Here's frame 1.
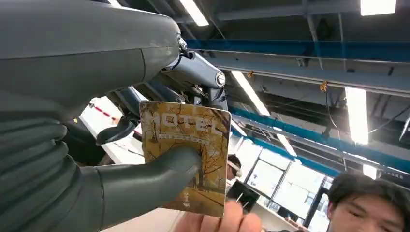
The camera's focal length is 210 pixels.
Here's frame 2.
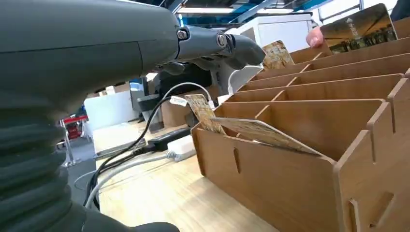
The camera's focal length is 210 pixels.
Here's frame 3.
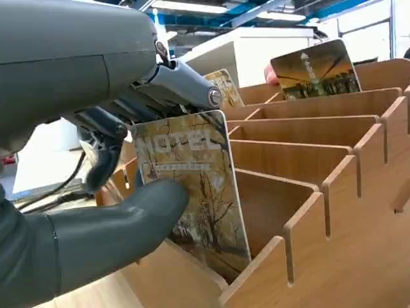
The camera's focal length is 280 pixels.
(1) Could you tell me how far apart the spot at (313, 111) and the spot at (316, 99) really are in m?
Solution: 0.007
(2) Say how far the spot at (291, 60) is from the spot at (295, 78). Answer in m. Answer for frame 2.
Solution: 0.034
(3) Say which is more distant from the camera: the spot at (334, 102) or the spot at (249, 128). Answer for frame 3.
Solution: spot at (249, 128)
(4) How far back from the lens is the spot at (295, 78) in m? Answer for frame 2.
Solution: 0.174
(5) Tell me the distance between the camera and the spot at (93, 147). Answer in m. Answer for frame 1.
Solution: 0.833
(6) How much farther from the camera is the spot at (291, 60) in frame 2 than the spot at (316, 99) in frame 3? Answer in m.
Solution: 0.046
